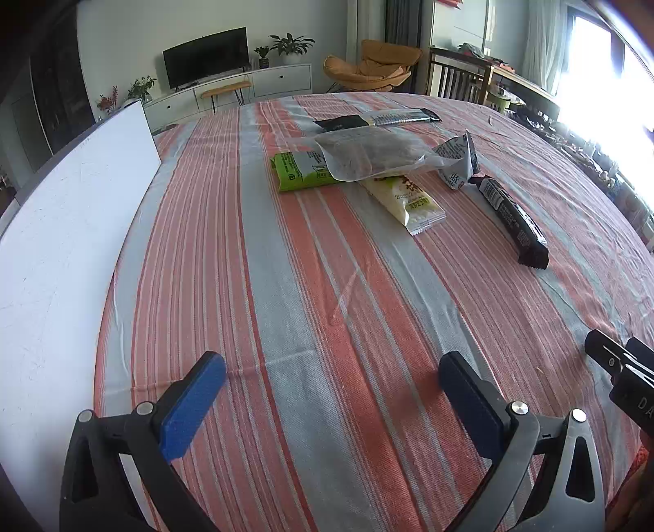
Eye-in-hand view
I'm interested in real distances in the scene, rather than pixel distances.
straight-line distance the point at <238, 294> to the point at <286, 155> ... 139 mm.
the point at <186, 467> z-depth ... 77 mm.
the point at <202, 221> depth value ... 172 mm.
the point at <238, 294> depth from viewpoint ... 133 mm.
